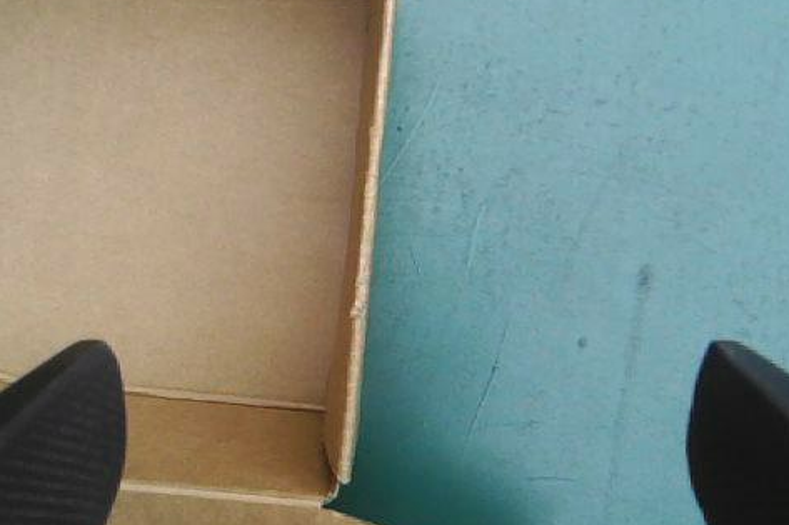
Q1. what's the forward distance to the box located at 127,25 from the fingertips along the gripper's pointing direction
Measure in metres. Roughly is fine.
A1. Roughly 0.25 metres ahead of the tips.

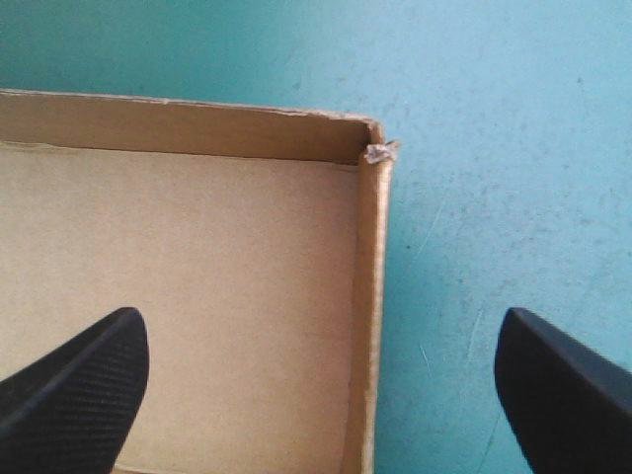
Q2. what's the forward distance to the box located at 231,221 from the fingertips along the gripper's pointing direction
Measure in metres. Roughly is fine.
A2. Roughly 0.15 metres ahead of the tips.

